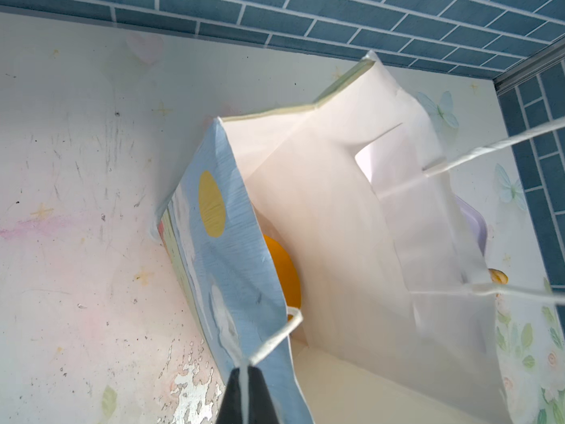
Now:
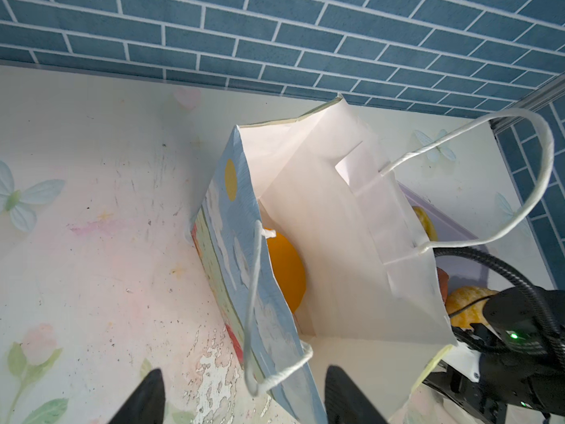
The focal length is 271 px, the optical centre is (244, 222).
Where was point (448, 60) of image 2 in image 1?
[465, 5]
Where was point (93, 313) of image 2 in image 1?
[36, 337]
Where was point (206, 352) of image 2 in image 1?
[181, 370]
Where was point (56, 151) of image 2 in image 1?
out of view
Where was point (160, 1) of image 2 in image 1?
out of view
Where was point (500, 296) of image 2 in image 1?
moved
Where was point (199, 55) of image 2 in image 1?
out of view
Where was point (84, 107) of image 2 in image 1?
[0, 61]
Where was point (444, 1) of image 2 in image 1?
out of view
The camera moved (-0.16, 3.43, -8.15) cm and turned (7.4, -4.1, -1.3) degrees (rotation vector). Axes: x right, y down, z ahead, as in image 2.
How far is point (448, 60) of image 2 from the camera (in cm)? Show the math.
Same point in image 1: (465, 5)
Lens distortion: small, but non-square pixels can throw off triangulation
Depth ≈ 55.4 cm
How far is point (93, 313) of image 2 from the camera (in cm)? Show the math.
Same point in image 1: (36, 337)
Lens distortion: small, but non-square pixels can throw off triangulation
Depth ≈ 38.2 cm
